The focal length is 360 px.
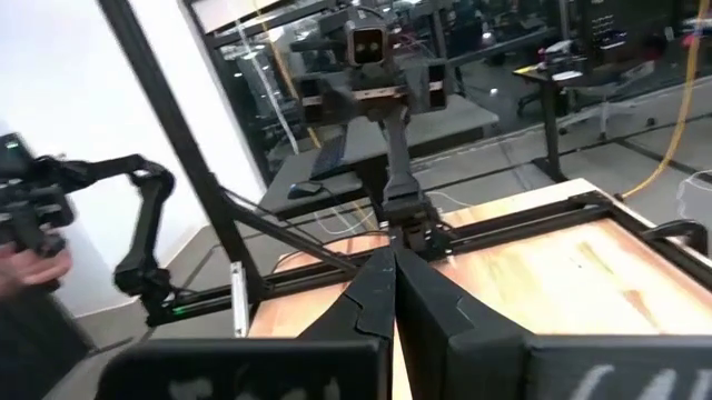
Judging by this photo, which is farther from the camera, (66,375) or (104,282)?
(104,282)

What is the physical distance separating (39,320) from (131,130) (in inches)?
59.25

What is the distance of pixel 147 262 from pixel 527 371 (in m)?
0.88

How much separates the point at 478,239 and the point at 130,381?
74.4 cm

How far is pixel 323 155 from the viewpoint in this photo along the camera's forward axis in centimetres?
141.0

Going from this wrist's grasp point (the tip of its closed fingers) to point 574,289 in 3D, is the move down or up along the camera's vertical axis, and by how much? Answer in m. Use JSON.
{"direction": "down", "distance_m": 0.121}

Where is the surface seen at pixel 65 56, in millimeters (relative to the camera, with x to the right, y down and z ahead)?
(-2119, -1018, 2540)

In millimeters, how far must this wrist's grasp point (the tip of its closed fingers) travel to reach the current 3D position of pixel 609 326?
512

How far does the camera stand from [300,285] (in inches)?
30.60

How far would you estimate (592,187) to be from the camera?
0.77m

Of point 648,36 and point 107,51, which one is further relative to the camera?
point 107,51

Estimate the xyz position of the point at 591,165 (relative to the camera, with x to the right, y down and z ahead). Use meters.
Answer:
(1.698, -0.256, 2.675)

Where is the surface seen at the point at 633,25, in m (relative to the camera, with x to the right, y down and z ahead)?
(1.434, -0.927, 1.901)

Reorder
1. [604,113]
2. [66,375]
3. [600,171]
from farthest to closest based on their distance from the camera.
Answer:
[604,113]
[600,171]
[66,375]

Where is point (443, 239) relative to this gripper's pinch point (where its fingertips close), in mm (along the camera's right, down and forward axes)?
(152, 63, 625)

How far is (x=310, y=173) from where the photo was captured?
125.6cm

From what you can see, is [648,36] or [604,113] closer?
[648,36]

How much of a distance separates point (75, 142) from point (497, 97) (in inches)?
141.27

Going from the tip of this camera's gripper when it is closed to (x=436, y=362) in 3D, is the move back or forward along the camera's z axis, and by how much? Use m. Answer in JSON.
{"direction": "back", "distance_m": 0.044}

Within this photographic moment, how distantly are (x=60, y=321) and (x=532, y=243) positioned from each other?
272.8 centimetres

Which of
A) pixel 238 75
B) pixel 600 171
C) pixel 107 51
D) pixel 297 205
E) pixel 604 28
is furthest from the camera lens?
pixel 238 75

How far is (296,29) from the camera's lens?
11.409ft

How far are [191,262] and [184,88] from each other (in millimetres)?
1553

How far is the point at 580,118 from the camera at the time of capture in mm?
3272

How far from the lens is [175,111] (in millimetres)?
630

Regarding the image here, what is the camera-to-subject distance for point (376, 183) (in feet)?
3.53

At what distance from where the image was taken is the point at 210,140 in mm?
3373
